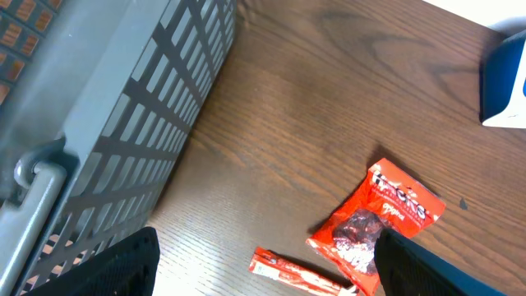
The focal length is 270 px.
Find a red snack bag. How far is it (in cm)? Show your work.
Position in the image: (391, 202)
Endpoints: (339, 268), (414, 180)
Size in pixels = √((414 − 339)² + (268 − 180)²) = 116 px
Physical size ≈ 15.4 cm
Depth = focal length × physical size ÷ size in pixels = 270 × 15.4 ÷ 116 = 35.8 cm
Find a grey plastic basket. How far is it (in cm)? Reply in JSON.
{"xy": [108, 90], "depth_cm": 11.9}
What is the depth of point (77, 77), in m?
0.375
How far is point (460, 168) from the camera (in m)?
0.387
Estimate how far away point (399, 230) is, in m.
0.340
